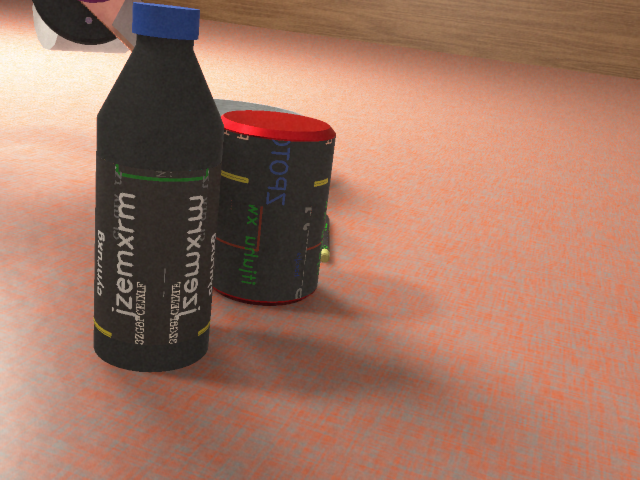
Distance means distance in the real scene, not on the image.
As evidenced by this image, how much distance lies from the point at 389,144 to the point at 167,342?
706 mm

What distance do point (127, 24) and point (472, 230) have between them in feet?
1.14

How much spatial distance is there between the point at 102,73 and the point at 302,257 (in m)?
1.07

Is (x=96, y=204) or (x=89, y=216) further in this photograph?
(x=89, y=216)

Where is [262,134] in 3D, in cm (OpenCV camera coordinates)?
(-3.3, -6.0, 40.1)

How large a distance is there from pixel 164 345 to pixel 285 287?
106mm

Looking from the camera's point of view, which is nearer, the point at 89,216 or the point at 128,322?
the point at 128,322

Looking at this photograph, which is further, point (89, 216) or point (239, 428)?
point (89, 216)

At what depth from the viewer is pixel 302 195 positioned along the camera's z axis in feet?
1.37

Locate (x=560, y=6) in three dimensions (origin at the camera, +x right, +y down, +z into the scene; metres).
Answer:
(1.142, -1.108, 3.352)

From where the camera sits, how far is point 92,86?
1.19 meters

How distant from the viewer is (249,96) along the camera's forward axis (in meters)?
1.30

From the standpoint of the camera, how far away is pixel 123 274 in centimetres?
33.3

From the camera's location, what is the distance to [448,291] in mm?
497

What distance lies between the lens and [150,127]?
1.018 ft

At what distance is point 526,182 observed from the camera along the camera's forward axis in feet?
2.85

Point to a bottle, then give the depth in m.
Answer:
(157, 199), 0.320 m

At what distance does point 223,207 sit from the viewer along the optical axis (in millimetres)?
424
